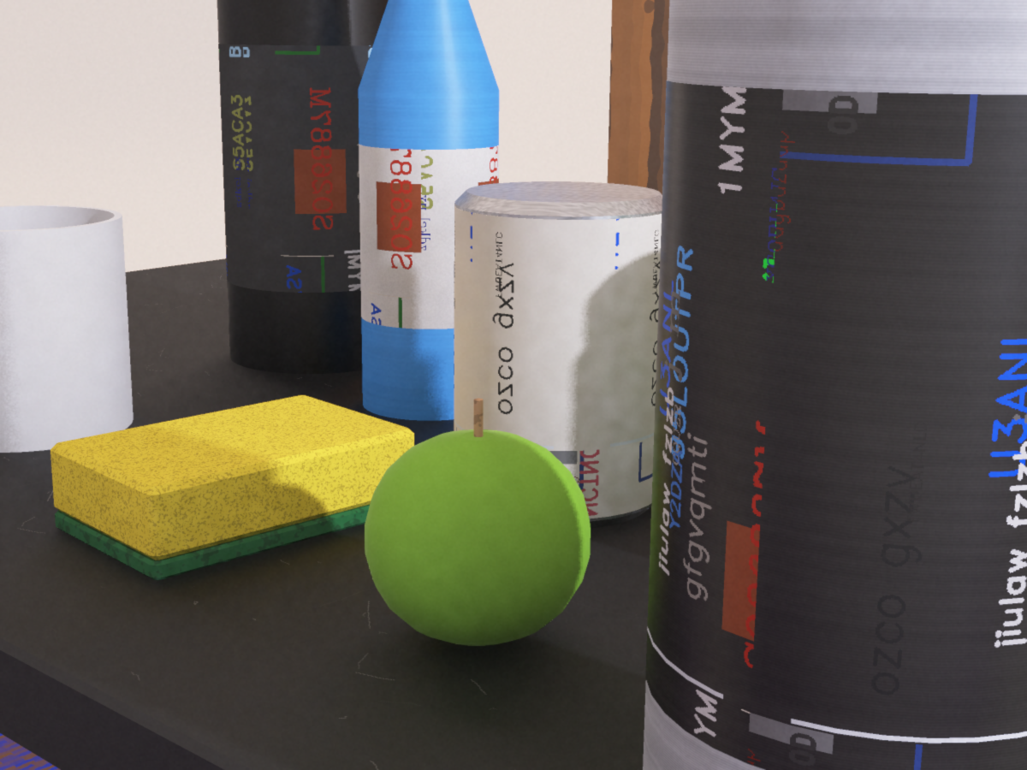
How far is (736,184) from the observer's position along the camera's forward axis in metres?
0.235

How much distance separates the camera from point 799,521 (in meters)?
0.238

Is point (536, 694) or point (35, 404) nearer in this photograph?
point (536, 694)

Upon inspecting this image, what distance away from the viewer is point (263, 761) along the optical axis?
334 millimetres

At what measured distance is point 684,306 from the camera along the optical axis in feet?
0.827

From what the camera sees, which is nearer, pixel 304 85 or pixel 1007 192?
pixel 1007 192

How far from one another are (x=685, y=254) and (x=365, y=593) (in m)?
0.215

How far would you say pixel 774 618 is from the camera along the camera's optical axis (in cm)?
24.4

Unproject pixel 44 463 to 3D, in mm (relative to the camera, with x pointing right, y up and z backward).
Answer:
(-179, -30, -558)

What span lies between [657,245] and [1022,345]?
26.0 cm

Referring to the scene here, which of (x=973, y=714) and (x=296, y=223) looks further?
(x=296, y=223)

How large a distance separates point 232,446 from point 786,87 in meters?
0.294

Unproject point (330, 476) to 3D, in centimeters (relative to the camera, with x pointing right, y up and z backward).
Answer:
(-6.0, -3.0, -47.9)

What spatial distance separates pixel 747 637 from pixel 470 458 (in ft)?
0.468

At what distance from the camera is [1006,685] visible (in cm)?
23.9

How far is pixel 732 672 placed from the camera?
25.2cm

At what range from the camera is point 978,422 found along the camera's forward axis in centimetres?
22.7
